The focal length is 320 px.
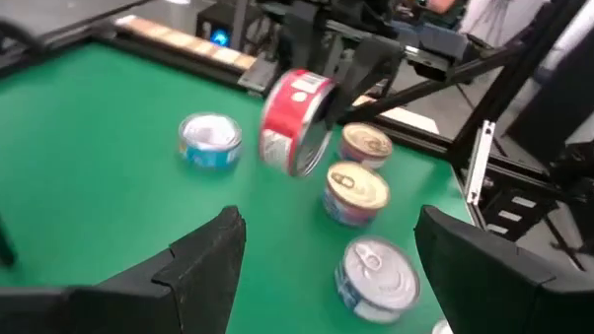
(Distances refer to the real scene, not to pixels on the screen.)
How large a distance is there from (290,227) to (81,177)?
0.244 metres

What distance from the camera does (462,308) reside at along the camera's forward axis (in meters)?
0.079

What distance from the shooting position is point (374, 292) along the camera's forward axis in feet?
1.015

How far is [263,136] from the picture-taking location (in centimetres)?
22.8

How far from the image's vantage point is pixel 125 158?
1.310 feet

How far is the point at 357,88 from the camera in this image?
0.251 m

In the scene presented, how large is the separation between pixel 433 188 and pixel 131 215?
1.507 ft

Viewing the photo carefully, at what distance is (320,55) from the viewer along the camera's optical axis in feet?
0.905

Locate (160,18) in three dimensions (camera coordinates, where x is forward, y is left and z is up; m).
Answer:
(3.080, 1.322, 1.441)

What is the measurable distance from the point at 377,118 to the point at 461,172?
19.4 cm

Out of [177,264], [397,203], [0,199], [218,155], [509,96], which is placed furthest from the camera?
[509,96]

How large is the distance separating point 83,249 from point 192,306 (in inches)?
11.56

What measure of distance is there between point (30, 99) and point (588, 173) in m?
0.946

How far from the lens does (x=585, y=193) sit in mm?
627

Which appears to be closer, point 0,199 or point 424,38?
point 424,38

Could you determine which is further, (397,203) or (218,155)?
(397,203)

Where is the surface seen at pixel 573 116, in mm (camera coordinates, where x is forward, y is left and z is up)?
(2492, -2203, 400)

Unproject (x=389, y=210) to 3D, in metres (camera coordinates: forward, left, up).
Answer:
(0.466, -0.135, -0.064)

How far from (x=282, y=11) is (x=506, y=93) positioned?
0.454m

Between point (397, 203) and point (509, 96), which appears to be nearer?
point (397, 203)

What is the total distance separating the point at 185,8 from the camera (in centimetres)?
349.5

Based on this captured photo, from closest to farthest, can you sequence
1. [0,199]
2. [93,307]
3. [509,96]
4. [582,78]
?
[93,307]
[0,199]
[509,96]
[582,78]

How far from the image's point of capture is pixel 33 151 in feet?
1.202
